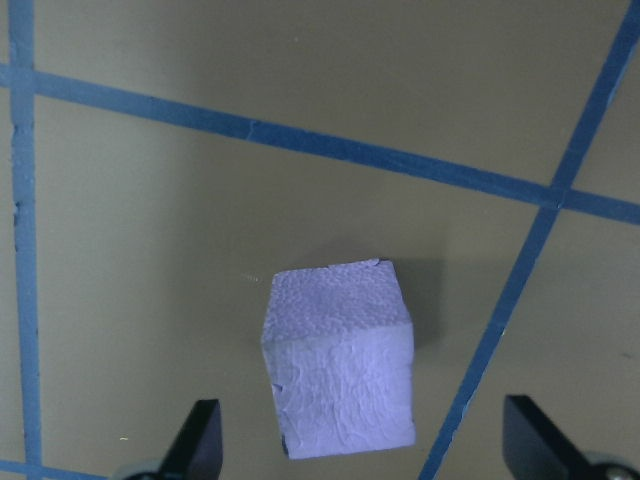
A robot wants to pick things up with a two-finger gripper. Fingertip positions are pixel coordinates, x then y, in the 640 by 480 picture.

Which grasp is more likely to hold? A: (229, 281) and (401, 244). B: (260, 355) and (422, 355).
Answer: B

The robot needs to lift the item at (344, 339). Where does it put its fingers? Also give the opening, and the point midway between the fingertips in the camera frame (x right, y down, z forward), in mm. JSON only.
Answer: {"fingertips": [[257, 360], [427, 344]], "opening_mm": 77, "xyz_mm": [7, 51, 206]}

